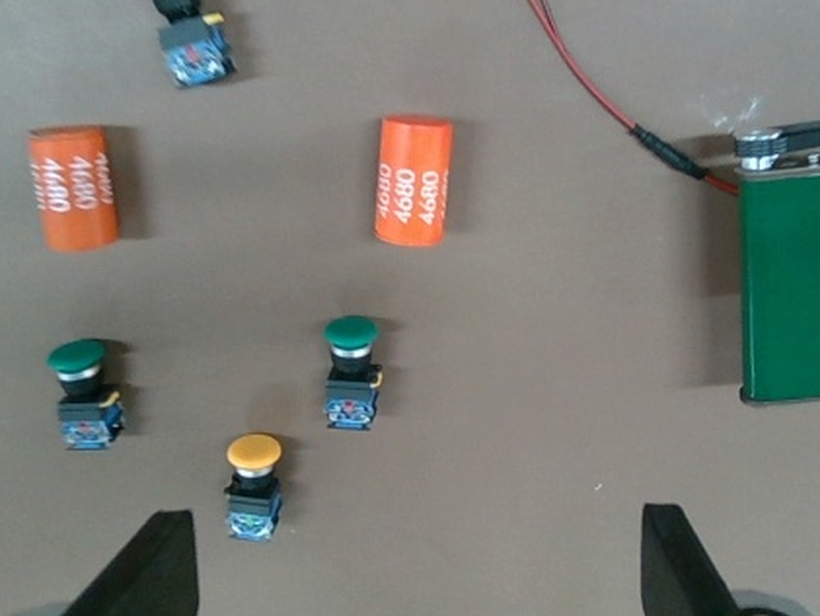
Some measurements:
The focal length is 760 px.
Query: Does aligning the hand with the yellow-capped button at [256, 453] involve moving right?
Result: no
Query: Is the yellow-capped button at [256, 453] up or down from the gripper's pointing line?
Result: down
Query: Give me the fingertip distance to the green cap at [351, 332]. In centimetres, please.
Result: approximately 38.2 centimetres
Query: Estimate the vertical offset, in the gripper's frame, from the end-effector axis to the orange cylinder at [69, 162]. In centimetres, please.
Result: up: 8.3 centimetres
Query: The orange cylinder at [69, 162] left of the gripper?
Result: yes
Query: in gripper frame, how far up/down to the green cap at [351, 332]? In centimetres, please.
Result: down: 3.7 centimetres
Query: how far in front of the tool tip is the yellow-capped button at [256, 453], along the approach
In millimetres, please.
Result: approximately 393 millimetres
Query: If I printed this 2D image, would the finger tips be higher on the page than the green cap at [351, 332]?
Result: no
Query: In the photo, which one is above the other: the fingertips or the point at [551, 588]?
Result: the fingertips
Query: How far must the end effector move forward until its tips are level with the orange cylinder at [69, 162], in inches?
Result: approximately 13.2 inches
